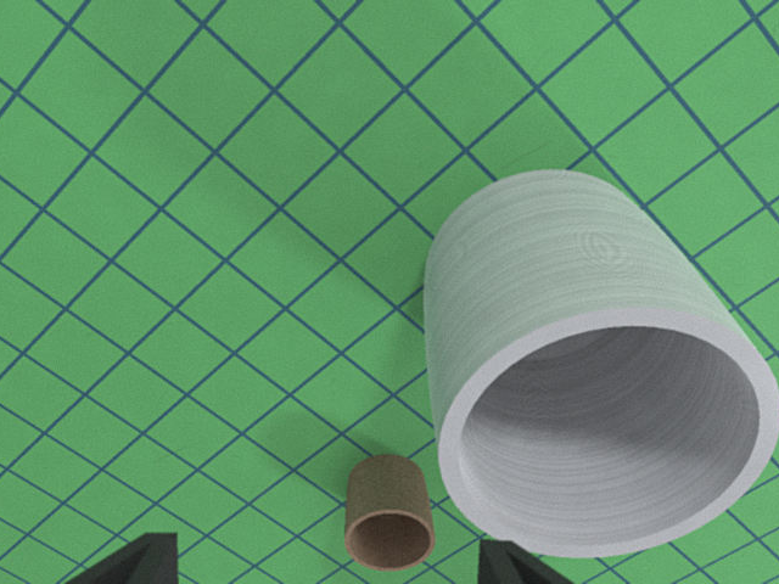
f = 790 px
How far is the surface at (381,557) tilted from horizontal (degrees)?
89°

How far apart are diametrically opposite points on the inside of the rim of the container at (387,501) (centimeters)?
2.7 centimetres

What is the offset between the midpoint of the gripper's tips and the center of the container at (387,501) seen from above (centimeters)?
13.6 centimetres

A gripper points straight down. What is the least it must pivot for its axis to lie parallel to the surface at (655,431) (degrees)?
1°

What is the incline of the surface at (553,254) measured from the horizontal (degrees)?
89°

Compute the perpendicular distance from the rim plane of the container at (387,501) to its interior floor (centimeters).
2.1 centimetres

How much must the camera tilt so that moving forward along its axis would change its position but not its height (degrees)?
58°

